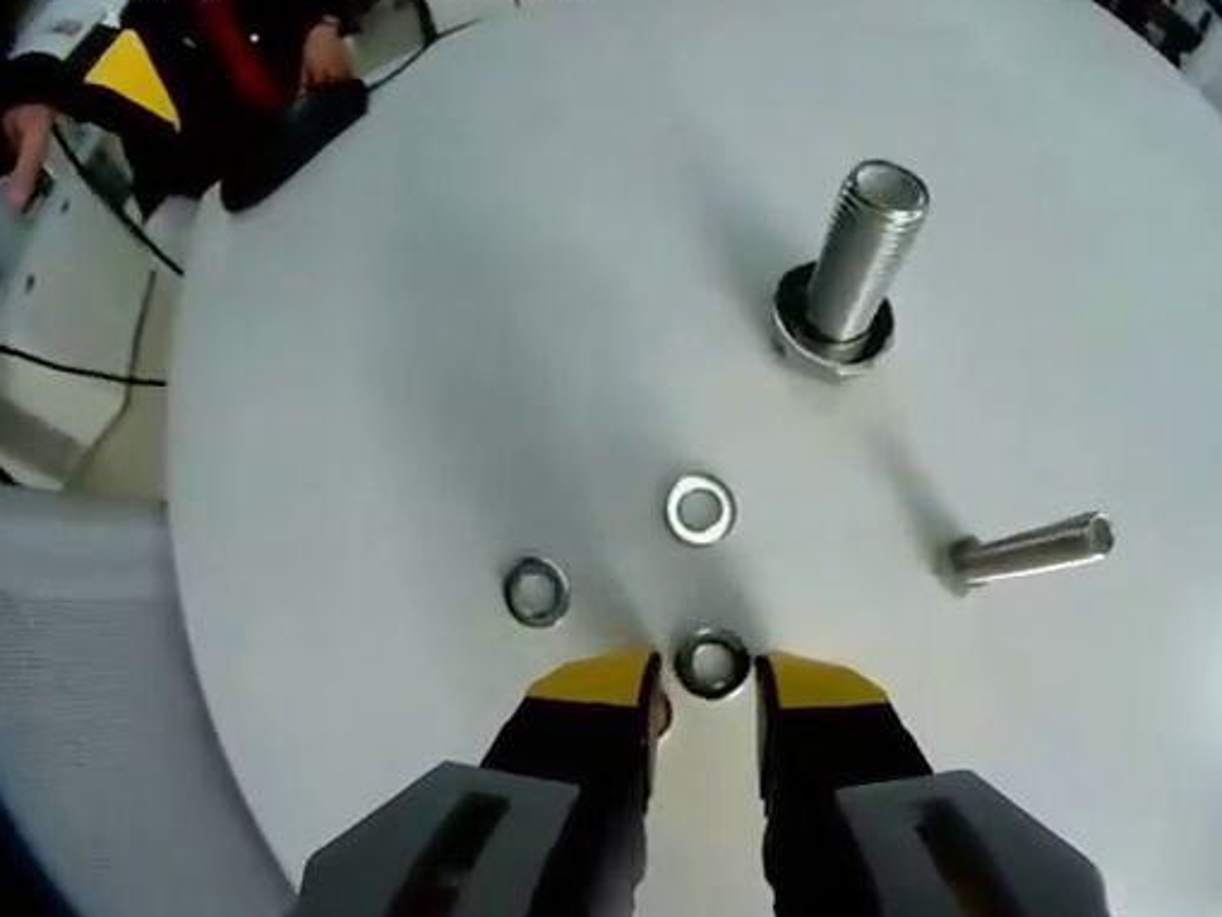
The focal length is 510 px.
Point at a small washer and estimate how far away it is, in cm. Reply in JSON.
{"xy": [697, 483], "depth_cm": 13.9}
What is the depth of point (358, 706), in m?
0.116
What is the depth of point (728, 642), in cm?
12.4
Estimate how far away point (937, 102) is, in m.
0.203
